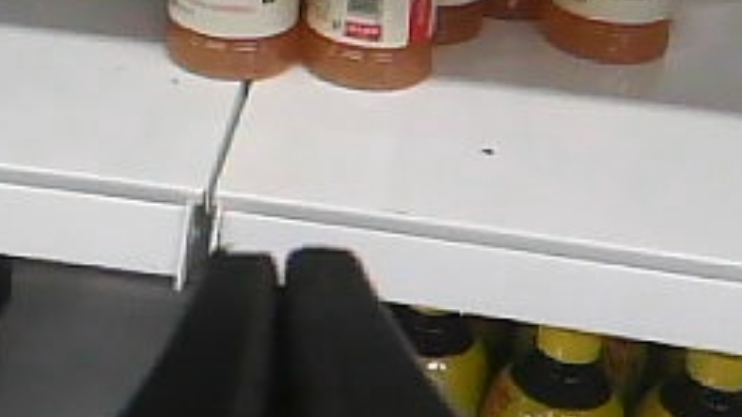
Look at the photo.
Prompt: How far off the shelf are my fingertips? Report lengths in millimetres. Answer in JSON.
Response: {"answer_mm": 225}

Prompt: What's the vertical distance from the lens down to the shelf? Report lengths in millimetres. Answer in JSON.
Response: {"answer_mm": 301}

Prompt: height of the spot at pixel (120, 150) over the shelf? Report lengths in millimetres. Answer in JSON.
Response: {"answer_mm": 0}

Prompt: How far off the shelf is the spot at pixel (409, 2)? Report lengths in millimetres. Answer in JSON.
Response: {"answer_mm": 46}

